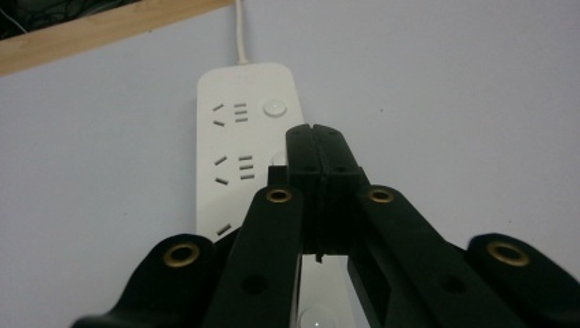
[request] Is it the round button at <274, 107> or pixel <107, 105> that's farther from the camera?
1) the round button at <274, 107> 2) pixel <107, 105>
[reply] 2
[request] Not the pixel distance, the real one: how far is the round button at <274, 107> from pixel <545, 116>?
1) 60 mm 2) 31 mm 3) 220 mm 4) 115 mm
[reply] 3
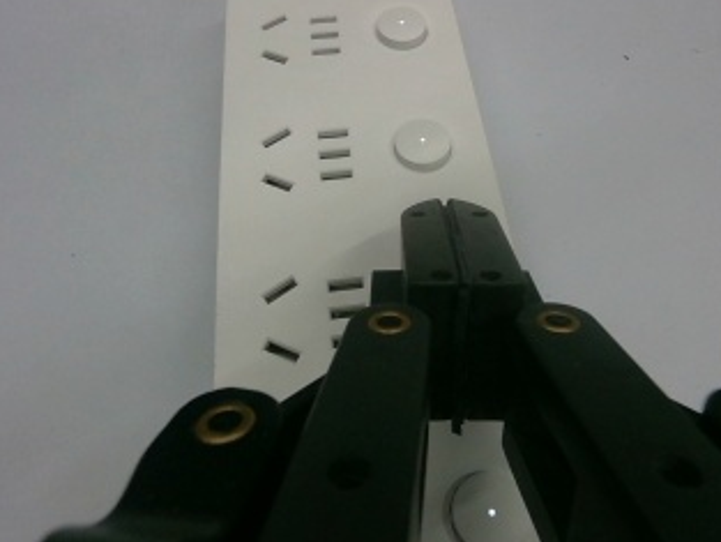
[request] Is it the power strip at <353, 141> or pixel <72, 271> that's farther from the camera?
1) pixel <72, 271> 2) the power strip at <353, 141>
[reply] 1
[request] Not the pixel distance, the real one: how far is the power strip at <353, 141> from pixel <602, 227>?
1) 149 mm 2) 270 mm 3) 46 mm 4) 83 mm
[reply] 4
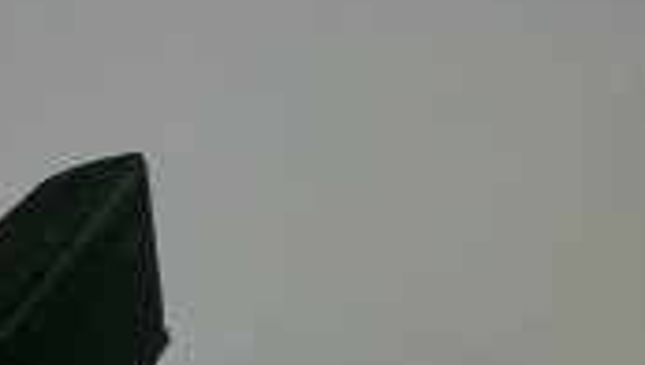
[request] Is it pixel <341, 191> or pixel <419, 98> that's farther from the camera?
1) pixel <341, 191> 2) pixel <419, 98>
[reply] 2
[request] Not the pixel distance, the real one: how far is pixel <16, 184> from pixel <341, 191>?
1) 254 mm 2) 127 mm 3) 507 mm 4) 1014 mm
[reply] 2
